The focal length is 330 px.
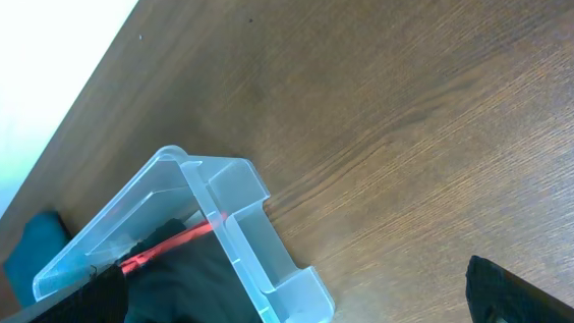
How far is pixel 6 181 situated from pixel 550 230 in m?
0.97

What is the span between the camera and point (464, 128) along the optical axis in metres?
0.33

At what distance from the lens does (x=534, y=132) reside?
0.30 metres

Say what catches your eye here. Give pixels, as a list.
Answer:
- container (220, 177)

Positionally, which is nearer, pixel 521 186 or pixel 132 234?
pixel 521 186

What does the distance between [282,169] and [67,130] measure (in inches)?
19.37

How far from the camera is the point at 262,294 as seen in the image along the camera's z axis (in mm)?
302

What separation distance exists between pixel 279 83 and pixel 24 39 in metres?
0.38

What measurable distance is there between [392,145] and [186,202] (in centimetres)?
30.9

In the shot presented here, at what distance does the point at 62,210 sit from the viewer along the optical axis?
68.7 cm

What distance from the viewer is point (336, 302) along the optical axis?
41.3 centimetres

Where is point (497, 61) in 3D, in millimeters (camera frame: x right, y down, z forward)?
(200, -95, 313)

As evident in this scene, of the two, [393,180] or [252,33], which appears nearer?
[393,180]

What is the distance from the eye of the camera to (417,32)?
1.124 ft

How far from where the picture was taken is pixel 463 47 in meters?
0.33

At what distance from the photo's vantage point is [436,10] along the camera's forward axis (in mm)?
333

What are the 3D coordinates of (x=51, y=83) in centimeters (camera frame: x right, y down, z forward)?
(-41.0, -13.7, 56.5)
